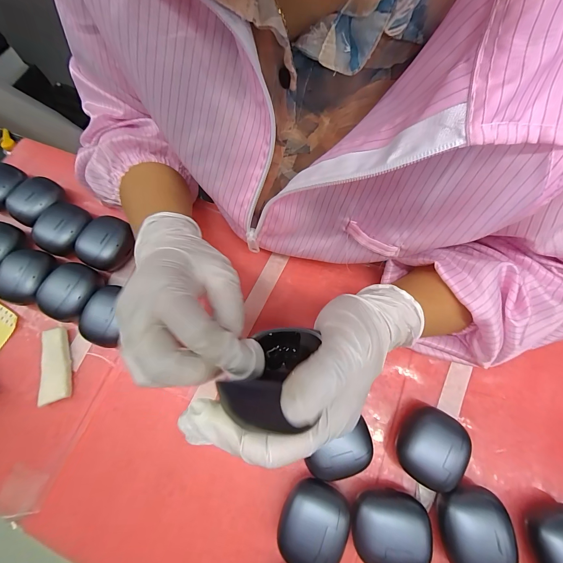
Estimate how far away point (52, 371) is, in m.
0.256
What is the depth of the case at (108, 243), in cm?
28.9
